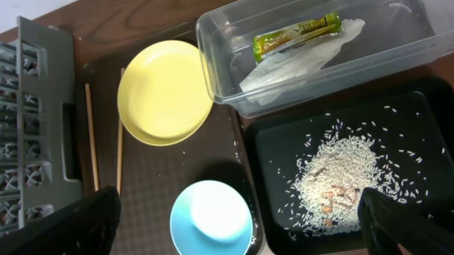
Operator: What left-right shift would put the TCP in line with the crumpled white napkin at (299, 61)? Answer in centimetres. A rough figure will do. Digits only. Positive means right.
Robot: +9
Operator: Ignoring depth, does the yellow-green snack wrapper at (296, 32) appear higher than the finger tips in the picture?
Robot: yes
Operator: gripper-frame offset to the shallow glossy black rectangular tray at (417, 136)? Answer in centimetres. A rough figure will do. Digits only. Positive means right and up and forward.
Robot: (+25, -8, +22)
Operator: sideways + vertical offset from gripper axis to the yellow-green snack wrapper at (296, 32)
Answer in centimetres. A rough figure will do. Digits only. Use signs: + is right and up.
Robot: (+9, +4)
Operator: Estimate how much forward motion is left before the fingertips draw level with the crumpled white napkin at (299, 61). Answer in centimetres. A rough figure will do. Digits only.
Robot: 29
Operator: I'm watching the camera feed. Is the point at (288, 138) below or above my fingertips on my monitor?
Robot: above
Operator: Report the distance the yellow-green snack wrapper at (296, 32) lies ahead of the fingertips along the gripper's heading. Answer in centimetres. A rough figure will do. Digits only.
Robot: 32
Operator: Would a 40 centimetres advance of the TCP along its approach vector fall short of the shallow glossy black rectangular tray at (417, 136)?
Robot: no
